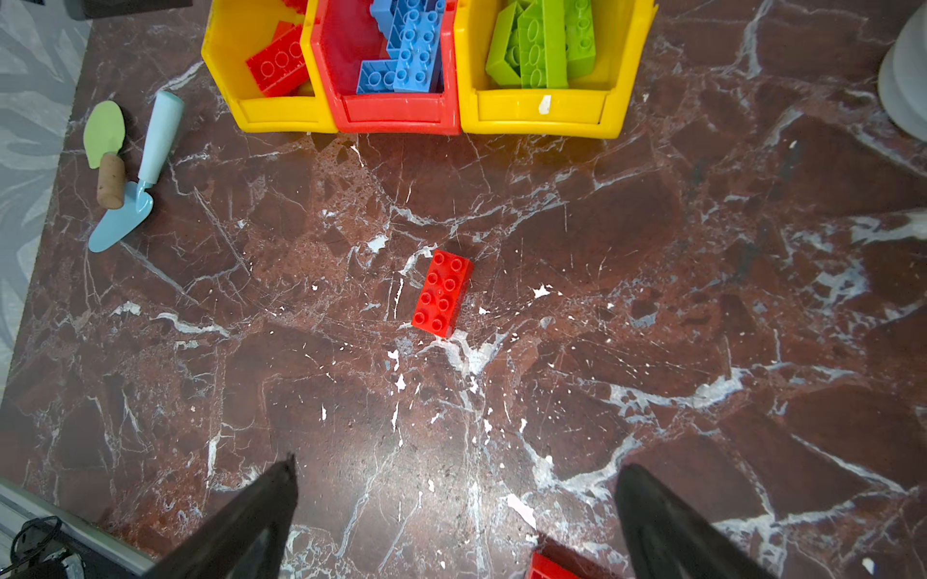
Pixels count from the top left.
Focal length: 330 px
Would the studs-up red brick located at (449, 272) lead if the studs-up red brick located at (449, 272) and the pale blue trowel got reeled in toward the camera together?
Yes
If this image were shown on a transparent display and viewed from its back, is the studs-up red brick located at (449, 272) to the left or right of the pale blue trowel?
Left
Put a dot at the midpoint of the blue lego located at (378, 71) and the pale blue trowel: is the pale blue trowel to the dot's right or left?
Left
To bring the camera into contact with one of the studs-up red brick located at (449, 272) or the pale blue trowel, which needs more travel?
The pale blue trowel
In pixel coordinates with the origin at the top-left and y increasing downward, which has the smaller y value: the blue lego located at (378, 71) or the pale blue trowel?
The blue lego
